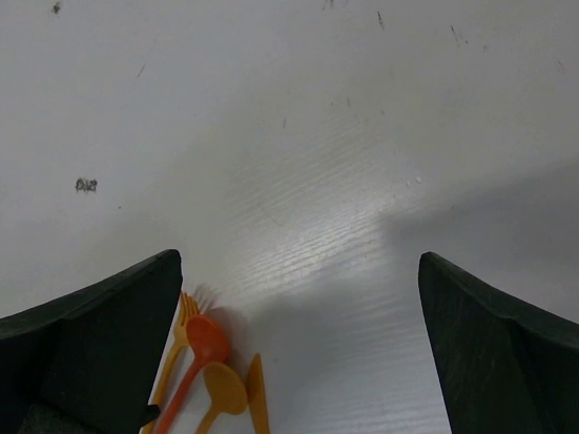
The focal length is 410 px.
Between the point at (4, 60) and the point at (291, 100), which is further from where the shot was taken?

point at (4, 60)

Between the point at (33, 189) and the point at (565, 171), which is further from where the shot was taken?

point at (33, 189)

Between the point at (82, 384) and the point at (560, 309), which is further from where the shot was taken?

point at (560, 309)

I'm wondering how far the point at (291, 100) is from the point at (565, 171). Use centimetres. Leave out the unit.

16.5

How far does the camera sit from the point at (349, 312)? Use centimetres. Leave out the unit.

25.7

I'm wondering how far the point at (349, 312) is from the point at (33, 189). Use centimetres. Leave out the unit.

33.7

